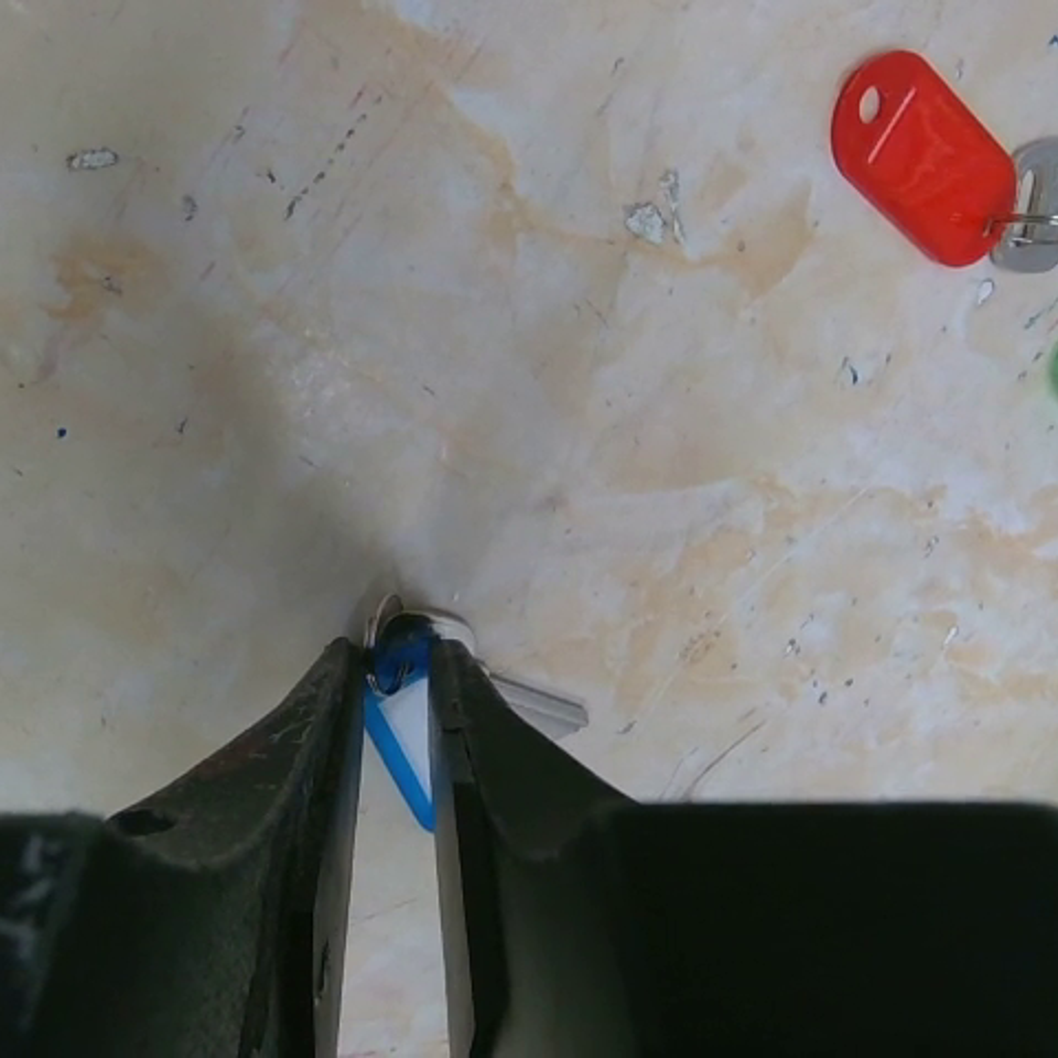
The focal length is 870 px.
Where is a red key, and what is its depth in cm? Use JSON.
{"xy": [911, 144], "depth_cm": 15.3}
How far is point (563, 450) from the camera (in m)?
0.15
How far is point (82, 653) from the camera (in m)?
0.13
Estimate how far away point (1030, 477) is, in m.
0.20
